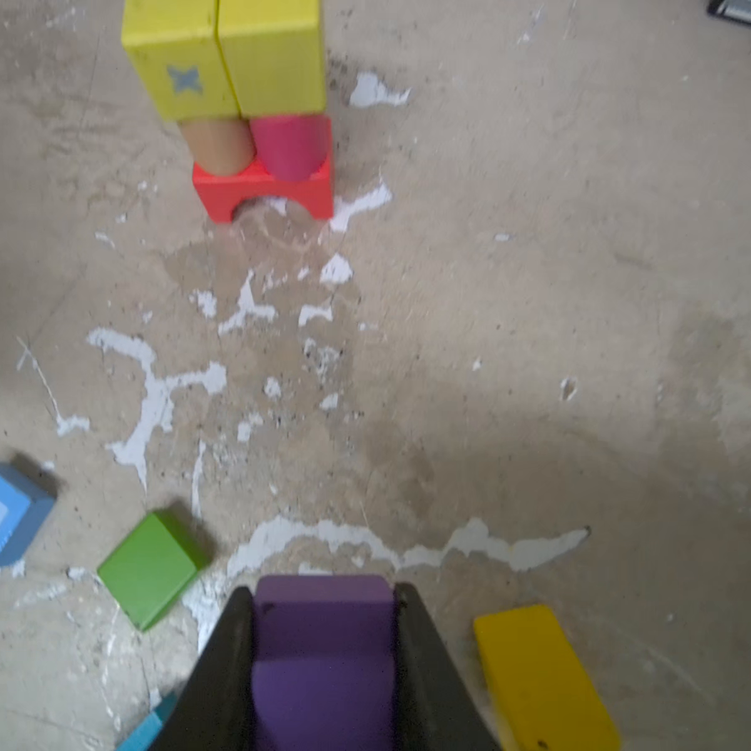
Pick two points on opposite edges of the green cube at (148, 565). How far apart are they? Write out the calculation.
True span: about 3.0 cm
Edges: (122, 541), (180, 594)
Span in pixels = sqrt((180 - 122)^2 + (594 - 541)^2) = 79 px
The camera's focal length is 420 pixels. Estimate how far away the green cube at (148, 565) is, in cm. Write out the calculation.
Distance from the camera = focal length * true span / span in pixels = 420 * 3.0 / 79 = 15.9 cm
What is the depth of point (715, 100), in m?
0.204
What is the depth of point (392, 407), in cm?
18.2
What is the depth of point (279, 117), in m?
0.151
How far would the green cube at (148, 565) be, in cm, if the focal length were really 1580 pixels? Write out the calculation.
Distance from the camera = focal length * true span / span in pixels = 1580 * 3.0 / 79 = 60.0 cm
